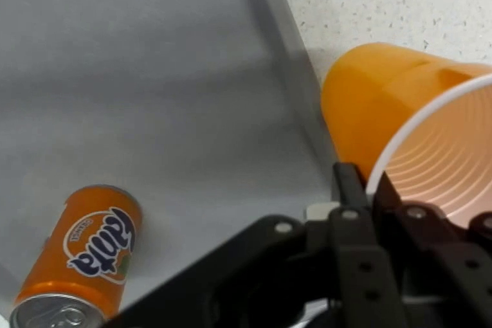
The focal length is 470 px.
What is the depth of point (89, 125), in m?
0.319
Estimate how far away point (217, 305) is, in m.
0.097
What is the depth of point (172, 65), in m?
0.302
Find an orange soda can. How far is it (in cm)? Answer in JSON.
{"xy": [78, 268], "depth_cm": 27.0}
